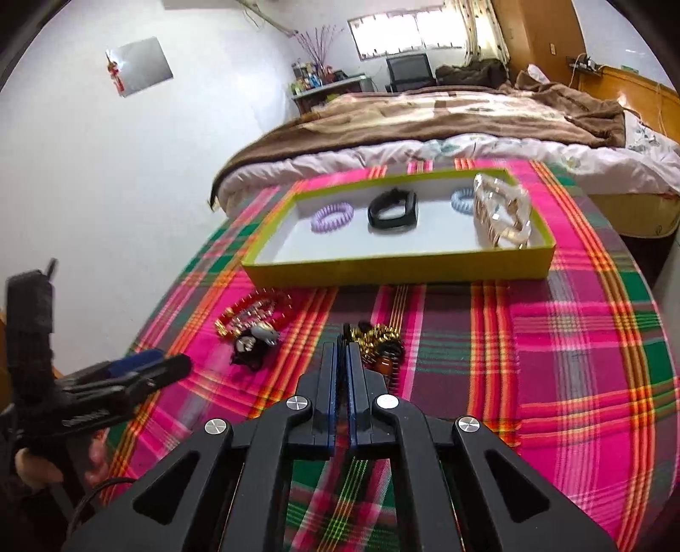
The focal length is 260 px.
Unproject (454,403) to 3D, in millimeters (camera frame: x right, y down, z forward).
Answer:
(69, 70, 133)

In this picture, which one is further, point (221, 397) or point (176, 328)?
point (176, 328)

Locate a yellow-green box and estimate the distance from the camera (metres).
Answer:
(400,272), 0.201 metres

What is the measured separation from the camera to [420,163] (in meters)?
0.38

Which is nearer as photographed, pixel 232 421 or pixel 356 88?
pixel 232 421

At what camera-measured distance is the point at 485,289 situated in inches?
7.13

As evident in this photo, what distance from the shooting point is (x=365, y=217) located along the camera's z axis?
11.71 inches

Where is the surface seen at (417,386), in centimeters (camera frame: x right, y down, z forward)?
(4.9, 6.3, 14.9)

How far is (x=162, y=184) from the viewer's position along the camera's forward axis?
114.4 centimetres

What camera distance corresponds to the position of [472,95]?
3.784 ft

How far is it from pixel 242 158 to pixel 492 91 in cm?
178.2

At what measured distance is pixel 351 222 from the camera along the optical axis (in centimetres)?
29.9

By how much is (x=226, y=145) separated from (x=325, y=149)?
1223 mm

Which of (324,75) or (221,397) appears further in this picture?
(324,75)

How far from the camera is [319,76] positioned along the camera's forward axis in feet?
6.92

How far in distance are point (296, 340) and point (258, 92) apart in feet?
7.71

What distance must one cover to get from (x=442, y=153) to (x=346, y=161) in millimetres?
265

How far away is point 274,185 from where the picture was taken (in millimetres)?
768
